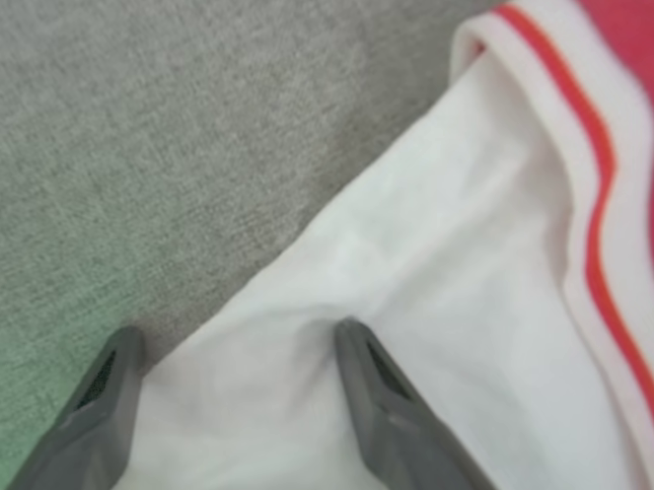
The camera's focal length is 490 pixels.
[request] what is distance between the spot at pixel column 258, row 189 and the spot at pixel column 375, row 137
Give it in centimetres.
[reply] It comes to 2.9 centimetres.
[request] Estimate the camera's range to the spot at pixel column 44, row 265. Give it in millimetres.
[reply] Close to 102 millimetres.
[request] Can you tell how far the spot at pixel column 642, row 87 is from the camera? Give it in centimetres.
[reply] I'd estimate 11.9 centimetres.
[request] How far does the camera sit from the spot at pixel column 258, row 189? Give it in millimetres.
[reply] About 112 millimetres.
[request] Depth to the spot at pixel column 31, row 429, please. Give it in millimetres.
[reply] It's about 98 millimetres away.
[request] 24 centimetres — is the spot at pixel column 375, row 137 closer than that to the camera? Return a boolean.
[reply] true
